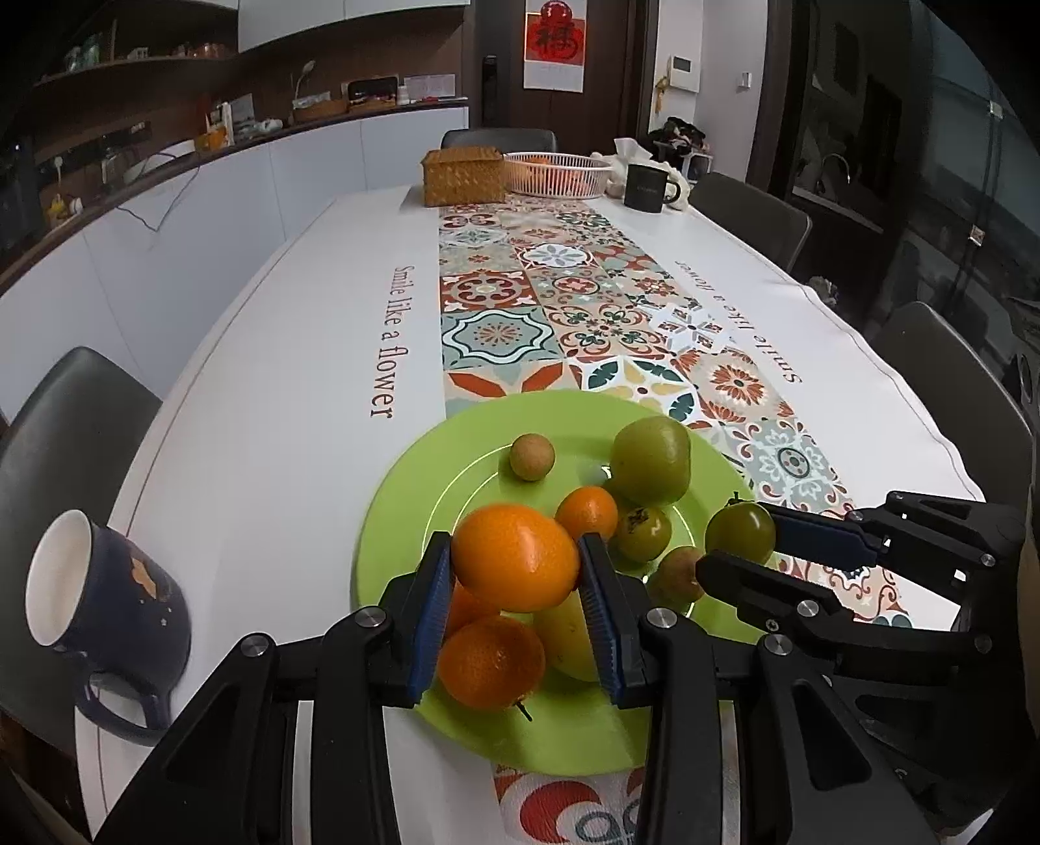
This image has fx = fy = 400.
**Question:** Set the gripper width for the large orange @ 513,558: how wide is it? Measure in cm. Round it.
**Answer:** 4

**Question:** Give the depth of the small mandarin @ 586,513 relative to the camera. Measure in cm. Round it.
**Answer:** 19

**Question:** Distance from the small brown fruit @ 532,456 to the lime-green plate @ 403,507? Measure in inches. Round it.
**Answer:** 3

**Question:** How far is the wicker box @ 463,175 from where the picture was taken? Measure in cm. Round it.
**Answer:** 63

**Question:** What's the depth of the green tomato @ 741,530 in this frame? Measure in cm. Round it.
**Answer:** 13

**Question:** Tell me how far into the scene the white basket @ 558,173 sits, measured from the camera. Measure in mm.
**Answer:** 675

